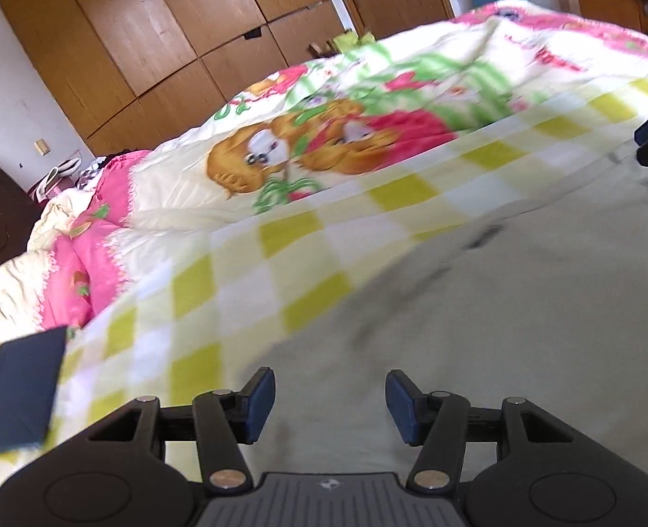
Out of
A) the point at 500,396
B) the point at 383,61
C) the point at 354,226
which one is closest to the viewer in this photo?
the point at 500,396

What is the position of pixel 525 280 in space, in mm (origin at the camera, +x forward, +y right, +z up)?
(184, 121, -8)

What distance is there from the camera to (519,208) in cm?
24.0

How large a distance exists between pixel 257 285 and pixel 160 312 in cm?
12.4

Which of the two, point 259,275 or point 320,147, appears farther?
point 320,147

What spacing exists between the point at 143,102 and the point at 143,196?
1.450 m

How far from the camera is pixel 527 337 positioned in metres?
0.163

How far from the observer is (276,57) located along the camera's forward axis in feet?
5.699

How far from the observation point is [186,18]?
144.3 centimetres

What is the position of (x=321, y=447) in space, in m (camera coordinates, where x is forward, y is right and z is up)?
(0.169, -0.002, -0.099)

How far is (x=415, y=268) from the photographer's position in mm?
222

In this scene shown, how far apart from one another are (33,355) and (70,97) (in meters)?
1.881

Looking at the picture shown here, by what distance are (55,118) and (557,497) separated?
2245mm

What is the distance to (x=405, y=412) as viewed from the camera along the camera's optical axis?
0.099 meters

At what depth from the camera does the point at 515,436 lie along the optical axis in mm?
66

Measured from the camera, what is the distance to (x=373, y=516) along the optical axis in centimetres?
4.6

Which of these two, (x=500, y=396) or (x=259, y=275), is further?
(x=259, y=275)

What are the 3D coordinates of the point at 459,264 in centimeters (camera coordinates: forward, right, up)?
(21.0, 8.6, 0.0)

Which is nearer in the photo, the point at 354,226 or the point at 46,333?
the point at 354,226

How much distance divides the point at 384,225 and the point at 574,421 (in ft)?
0.639

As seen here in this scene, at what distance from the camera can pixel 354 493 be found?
5.2 cm

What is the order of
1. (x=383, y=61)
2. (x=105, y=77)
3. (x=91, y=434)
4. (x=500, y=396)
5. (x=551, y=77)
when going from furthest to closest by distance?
(x=105, y=77)
(x=383, y=61)
(x=551, y=77)
(x=500, y=396)
(x=91, y=434)

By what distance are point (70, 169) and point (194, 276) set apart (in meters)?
1.228
